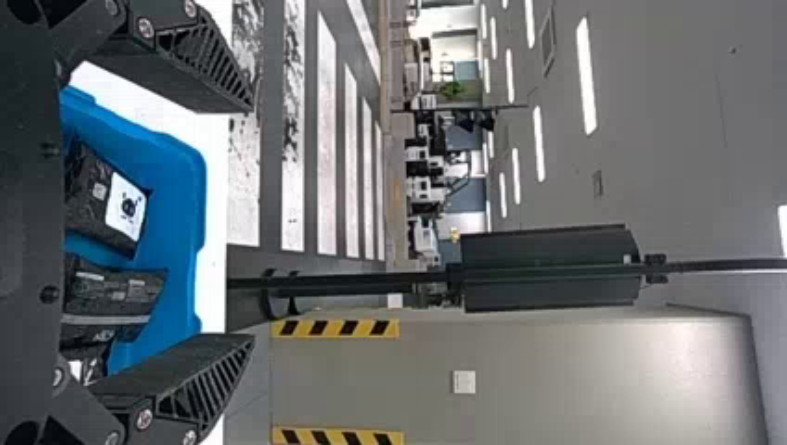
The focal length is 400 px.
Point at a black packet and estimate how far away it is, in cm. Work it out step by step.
Pixel: (104, 199)
Opposite edges: (86, 236), (115, 170)
Size in pixels = sqrt((115 - 86)^2 + (236 - 170)^2) = 72 px
Actual size ≈ 7.1 cm
Distance from the camera = focal length * actual size / size in pixels = 400 * 7.1 / 72 = 39.4 cm
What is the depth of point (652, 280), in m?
1.58
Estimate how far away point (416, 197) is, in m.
7.24
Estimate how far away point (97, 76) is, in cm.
43.9
